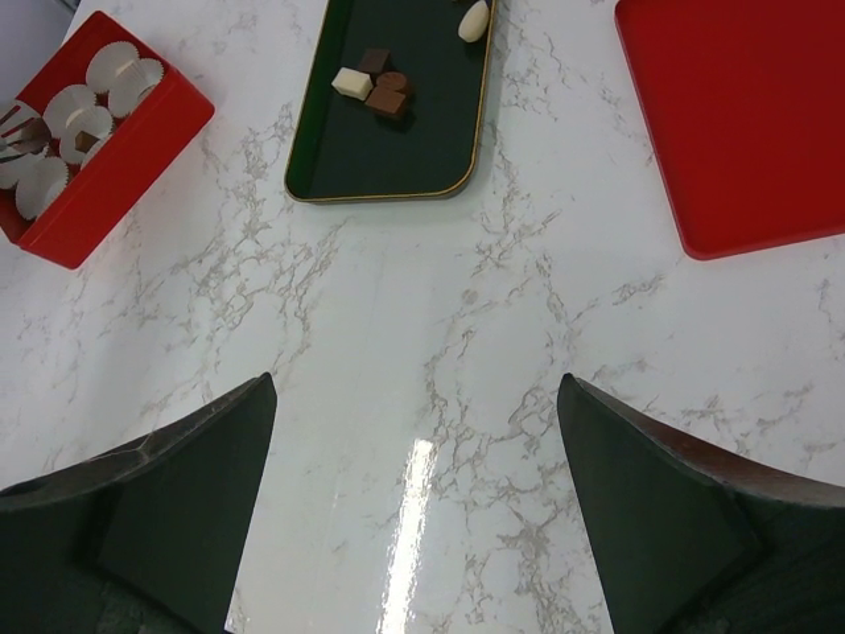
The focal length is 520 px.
Q1. Quick check: is the green tray at (350, 155) to the left of the end effector?
A1. Yes.

Q2. where is the green tray at (350, 155) relative to the chocolate at (386, 102) in camera left/right, up/down, forward/back terms? Measure in cm. Positive means left and down and forward.
A2. (3.5, 4.3, 1.7)

